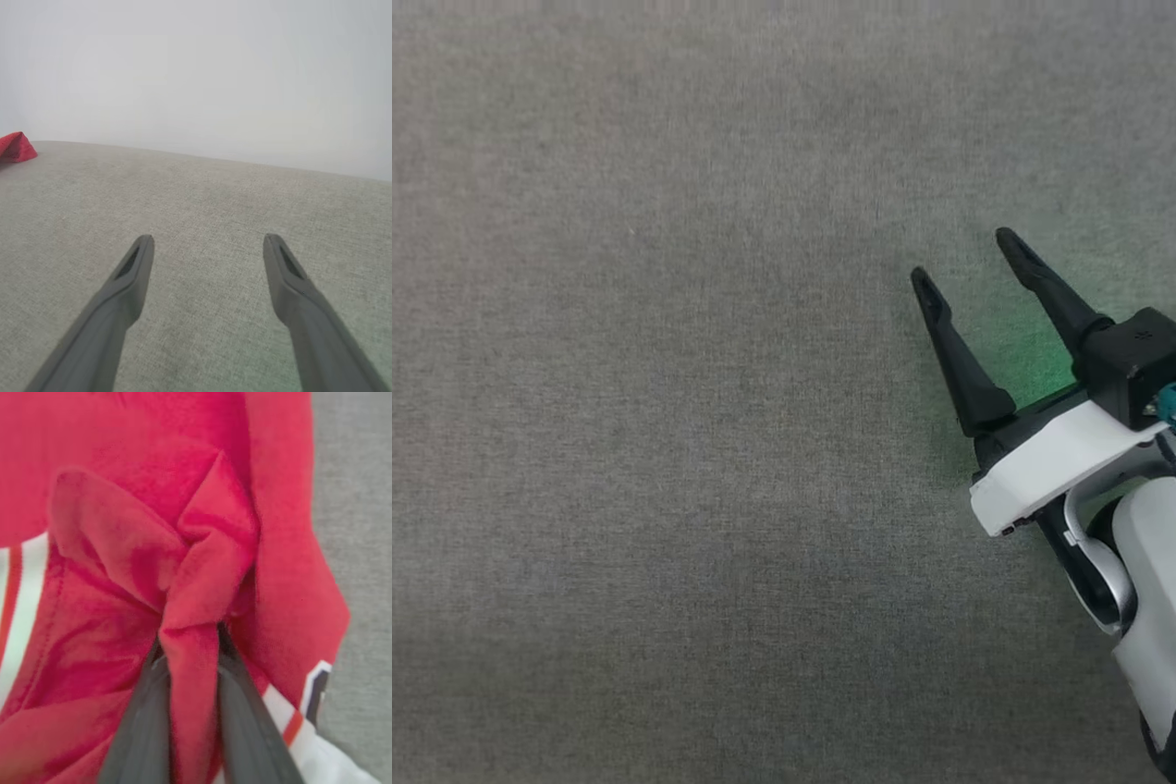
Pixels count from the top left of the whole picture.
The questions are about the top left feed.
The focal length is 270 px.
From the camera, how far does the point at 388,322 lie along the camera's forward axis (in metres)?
0.143

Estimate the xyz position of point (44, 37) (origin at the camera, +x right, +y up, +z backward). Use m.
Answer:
(-0.310, 0.324, -0.539)

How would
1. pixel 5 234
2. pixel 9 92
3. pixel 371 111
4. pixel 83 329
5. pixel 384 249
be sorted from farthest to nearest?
pixel 9 92, pixel 371 111, pixel 5 234, pixel 384 249, pixel 83 329

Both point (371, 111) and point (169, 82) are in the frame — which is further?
point (169, 82)

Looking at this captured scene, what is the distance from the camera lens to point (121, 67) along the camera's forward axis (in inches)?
19.41

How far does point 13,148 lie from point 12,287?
26.9 cm

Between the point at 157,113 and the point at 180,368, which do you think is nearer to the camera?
the point at 180,368

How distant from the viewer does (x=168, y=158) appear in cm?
34.3

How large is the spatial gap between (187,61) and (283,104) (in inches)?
6.66

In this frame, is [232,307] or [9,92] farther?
[9,92]

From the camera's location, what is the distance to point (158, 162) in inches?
13.30

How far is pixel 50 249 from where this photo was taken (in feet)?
0.762

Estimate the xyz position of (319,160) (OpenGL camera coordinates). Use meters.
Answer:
(0.196, 0.057, -0.419)

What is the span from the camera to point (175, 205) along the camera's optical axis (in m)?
0.257

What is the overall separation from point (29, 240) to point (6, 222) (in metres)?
0.053

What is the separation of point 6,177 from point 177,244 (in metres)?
0.295

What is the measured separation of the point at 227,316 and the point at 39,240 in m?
0.184

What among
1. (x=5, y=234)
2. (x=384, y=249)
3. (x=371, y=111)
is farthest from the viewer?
(x=371, y=111)

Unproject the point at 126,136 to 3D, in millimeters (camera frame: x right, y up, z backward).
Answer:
(-149, 129, -582)

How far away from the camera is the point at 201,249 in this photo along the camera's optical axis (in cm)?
20.7

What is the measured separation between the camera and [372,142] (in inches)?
14.64

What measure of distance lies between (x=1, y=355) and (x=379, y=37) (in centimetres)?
46.9

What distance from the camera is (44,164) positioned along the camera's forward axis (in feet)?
1.259
